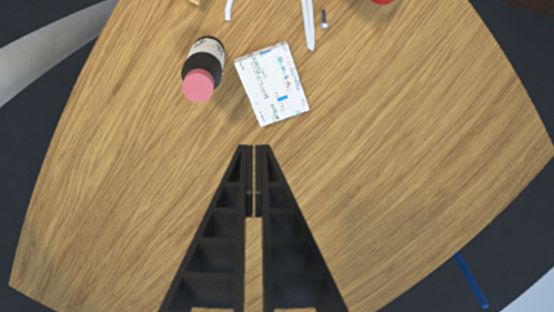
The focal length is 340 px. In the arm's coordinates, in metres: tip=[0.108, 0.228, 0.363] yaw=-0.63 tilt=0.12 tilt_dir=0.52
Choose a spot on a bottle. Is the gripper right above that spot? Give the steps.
Bottle: pixel (202, 69)
Spot straight below the gripper: (243, 19)
Offset right in the picture ≈ -0.042 m
Offset up in the picture ≈ -0.029 m
Picture right, in the arm's axes = (cos(yaw), sin(yaw)) = (cos(-0.63), sin(-0.63)) = (0.808, -0.589)
Picture up, in the arm's axes = (-sin(yaw), cos(yaw)) = (0.589, 0.808)
Move = offset right × picture right + offset up × picture up = -0.042 × (0.808, -0.589) + (-0.029) × (0.589, 0.808) = (-0.051, 0.001) m
Goal = tip + move = (0.108, 0.228) + (-0.051, 0.001) = (0.057, 0.229) m
Distance to move = √((-0.051)² + 0.001²) = 0.051 m
Lined up (within 0.02 m)? 0.051 ≥ 0.02, so no
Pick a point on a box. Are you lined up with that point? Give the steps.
Box: pixel (272, 83)
Spot straight below the gripper: (243, 19)
Offset right in the picture ≈ 0.037 m
Offset up in the picture ≈ -0.080 m
Picture right, in the arm's axes = (cos(yaw), sin(yaw)) = (cos(-0.63), sin(-0.63)) = (0.808, -0.589)
Picture up, in the arm's axes = (-sin(yaw), cos(yaw)) = (0.589, 0.808)
Move = offset right × picture right + offset up × picture up = 0.037 × (0.808, -0.589) + (-0.080) × (0.589, 0.808) = (-0.017, -0.086) m
Goal = tip + move = (0.108, 0.228) + (-0.017, -0.086) = (0.091, 0.142) m
Distance to move = √((-0.017)² + (-0.086)²) = 0.088 m
Lined up (within 0.02 m)? 0.088 ≥ 0.02, so no
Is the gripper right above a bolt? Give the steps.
Bolt: pixel (323, 19)
Spot straight below the gripper: (243, 19)
Offset right in the picture ≈ 0.102 m
Offset up in the picture ≈ 0.003 m
Picture right, in the arm's axes = (cos(yaw), sin(yaw)) = (cos(-0.63), sin(-0.63)) = (0.808, -0.589)
Picture up, in the arm's axes = (-sin(yaw), cos(yaw)) = (0.589, 0.808)
Move = offset right × picture right + offset up × picture up = 0.102 × (0.808, -0.589) + 0.003 × (0.589, 0.808) = (0.084, -0.058) m
Goal = tip + move = (0.108, 0.228) + (0.084, -0.058) = (0.192, 0.170) m
Distance to move = √(0.084² + (-0.058)²) = 0.102 m
Lined up (within 0.02 m)? 0.102 ≥ 0.02, so no
